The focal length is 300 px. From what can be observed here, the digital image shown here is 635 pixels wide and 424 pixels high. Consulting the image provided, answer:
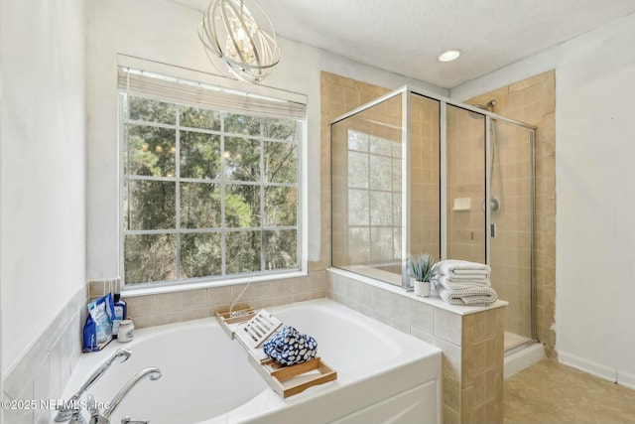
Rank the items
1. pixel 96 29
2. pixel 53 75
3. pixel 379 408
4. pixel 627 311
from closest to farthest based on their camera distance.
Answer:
pixel 53 75 → pixel 379 408 → pixel 96 29 → pixel 627 311

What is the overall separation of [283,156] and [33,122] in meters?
1.63

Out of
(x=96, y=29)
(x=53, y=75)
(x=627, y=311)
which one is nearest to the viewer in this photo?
(x=53, y=75)

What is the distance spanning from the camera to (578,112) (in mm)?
2320

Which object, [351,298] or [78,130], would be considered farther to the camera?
[351,298]

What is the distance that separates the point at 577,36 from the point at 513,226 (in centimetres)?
155

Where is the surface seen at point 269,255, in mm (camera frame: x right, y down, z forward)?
(-383, 348, 2381)

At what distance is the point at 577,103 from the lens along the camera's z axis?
7.63ft

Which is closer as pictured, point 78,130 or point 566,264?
point 78,130

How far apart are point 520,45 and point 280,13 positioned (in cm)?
194

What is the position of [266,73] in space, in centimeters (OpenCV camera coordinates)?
(-26, -71, 153)

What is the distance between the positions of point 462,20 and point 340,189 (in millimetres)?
1476

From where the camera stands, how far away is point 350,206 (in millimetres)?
2420

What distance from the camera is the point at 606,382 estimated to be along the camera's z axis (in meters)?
2.11

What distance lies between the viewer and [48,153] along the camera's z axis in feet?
3.56

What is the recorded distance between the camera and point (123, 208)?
73.0 inches

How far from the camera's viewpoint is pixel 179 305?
1.94 metres

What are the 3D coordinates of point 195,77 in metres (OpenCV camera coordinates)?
(-0.82, -0.90, 2.01)

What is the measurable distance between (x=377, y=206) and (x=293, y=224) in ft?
2.34

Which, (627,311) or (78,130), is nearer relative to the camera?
(78,130)

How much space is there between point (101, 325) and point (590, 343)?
10.8ft

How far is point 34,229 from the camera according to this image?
960 mm

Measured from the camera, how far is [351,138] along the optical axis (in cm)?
241
